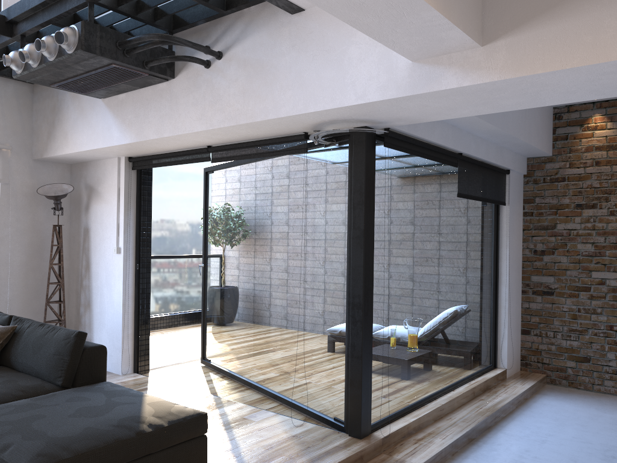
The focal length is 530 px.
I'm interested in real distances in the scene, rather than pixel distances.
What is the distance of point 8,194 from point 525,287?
539cm

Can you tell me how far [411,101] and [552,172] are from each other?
11.4ft

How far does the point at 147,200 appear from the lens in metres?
5.21

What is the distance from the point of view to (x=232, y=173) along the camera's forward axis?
5101 mm

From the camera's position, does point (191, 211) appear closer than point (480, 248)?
No

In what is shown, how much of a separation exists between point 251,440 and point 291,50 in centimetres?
246

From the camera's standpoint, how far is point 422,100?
2845 millimetres

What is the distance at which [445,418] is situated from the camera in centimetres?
424

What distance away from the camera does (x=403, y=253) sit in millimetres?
3998

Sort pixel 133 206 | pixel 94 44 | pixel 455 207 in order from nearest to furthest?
pixel 94 44 < pixel 455 207 < pixel 133 206

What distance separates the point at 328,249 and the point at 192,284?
4.93 meters

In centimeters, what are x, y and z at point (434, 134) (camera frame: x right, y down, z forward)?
(95, -79, 401)

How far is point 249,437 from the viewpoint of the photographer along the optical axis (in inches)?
138

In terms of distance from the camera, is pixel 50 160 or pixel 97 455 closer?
pixel 97 455

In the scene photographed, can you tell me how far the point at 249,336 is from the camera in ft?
15.7

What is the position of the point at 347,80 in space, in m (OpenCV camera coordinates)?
(0.22, -0.89, 2.98)

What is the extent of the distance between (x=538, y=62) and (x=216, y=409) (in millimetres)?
3179

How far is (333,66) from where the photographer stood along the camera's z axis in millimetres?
3039

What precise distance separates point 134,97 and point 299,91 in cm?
170

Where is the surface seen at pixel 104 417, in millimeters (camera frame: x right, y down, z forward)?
(-1038, 904, 2718)

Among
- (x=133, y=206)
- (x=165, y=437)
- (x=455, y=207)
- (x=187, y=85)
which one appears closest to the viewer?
(x=165, y=437)

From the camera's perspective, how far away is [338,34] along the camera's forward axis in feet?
9.91

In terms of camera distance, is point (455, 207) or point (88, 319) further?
point (88, 319)
